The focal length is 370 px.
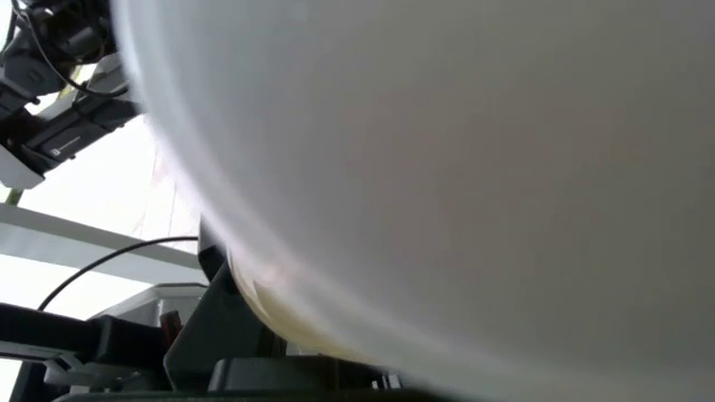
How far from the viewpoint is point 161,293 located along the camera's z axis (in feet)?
1.41

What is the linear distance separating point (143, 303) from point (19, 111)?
284mm

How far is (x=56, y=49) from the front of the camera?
0.39 metres

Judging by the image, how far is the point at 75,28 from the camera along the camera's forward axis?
1.270 ft

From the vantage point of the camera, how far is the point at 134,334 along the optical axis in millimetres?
315

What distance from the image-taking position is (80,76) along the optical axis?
0.43 metres

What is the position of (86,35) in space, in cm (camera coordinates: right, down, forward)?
(-28.9, -17.6, 39.0)

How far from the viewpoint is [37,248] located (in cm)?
121.0

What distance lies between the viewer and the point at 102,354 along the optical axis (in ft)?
0.94

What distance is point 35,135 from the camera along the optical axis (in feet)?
1.52

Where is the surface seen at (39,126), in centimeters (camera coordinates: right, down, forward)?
(-40.0, -9.1, 45.9)

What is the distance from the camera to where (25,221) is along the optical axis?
3.788 ft

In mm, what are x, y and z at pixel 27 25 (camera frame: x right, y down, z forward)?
(-345, -182, 382)
